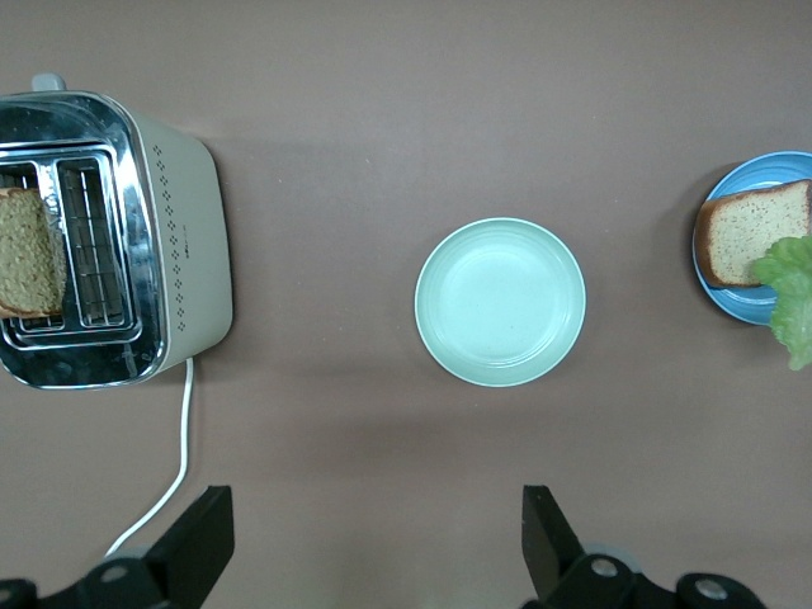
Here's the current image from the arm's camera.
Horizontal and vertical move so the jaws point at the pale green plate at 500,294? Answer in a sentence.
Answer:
The end effector points straight at the pale green plate after shifting 4.6in right and 1.7in up.
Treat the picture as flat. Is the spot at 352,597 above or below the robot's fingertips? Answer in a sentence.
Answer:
The spot at 352,597 appears below the robot's fingertips in the picture.
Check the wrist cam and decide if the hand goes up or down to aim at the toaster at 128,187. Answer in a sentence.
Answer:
Pointing the TCP at the toaster means moving it in the image up.
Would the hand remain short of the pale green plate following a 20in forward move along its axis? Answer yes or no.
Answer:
no
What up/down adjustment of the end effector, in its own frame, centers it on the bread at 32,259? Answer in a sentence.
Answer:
To bring the jaws onto the bread at 32,259 vertically in the wrist view, the gripper should travel 3.3in up.
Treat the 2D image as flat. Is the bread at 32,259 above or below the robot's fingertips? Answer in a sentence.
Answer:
The bread at 32,259 appears above the robot's fingertips in the 2D image.
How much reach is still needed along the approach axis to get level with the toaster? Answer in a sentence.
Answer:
Counting only the direction the gripper points, the toaster is ahead of the jaw tips by 10.0in.
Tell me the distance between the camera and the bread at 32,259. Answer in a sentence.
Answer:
The camera sees the bread at 32,259 at a depth of 16.2in.
